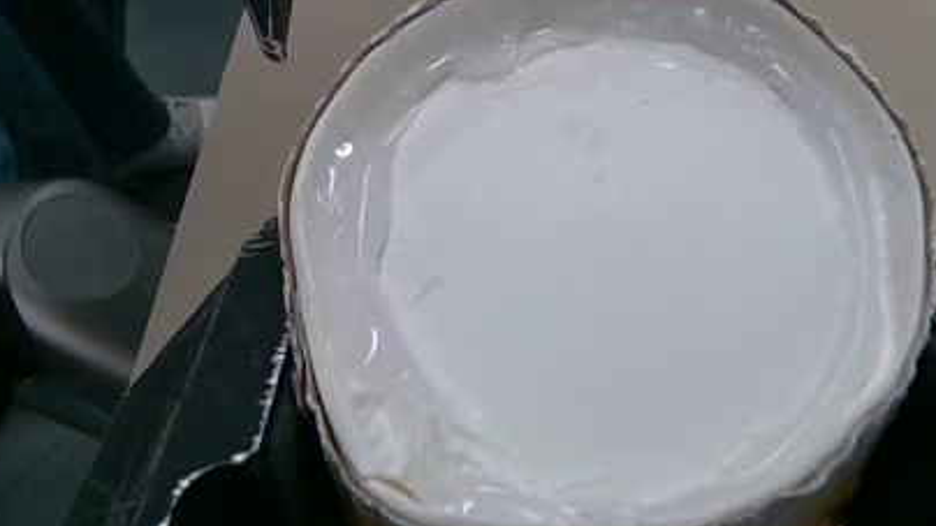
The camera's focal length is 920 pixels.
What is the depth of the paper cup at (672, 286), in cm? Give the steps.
Physical size ≈ 4.6 cm
Edges: (288, 286), (934, 286)
Apparent size = 934 - 288 = 646 px
Distance from the camera = focal length × physical size / apparent size = 920 × 4.6 / 646 = 6.6 cm
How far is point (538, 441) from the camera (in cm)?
6.2
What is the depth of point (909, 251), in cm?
6.6
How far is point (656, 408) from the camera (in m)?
0.063
